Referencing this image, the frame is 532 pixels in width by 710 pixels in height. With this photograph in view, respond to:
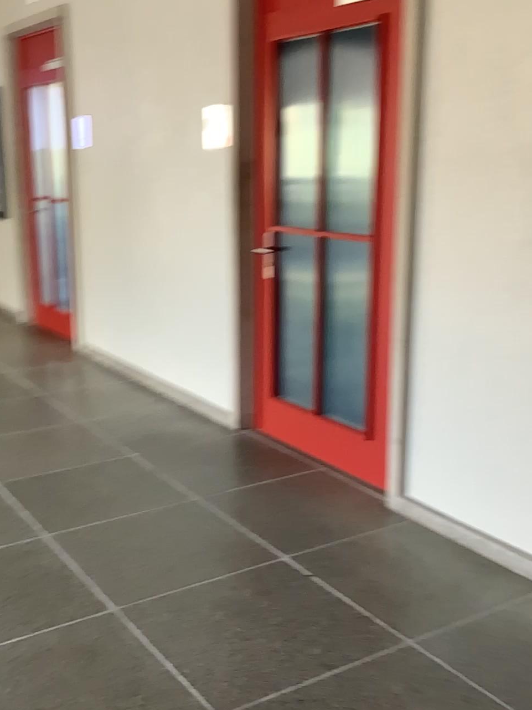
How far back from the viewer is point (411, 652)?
2684 mm

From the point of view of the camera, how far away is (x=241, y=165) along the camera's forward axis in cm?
455

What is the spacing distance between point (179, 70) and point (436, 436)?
2.60m

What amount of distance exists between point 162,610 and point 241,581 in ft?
1.08

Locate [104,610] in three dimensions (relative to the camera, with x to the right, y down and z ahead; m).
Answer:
(-0.53, 0.84, 2.91)

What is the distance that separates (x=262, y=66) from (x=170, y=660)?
2896mm

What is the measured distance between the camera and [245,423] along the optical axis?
4751mm

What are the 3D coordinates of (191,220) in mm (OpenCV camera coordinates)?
(-418, -756, 4958)

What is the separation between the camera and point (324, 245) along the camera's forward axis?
4223mm

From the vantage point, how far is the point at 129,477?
161 inches

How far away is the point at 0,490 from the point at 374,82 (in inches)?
93.5

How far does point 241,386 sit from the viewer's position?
4.74m

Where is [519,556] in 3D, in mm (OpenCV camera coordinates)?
(913, 726, 3229)

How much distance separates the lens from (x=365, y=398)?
3860mm

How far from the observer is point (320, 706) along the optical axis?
2421 mm

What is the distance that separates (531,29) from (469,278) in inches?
34.5

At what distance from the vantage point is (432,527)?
354 cm

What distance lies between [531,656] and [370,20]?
2496 mm
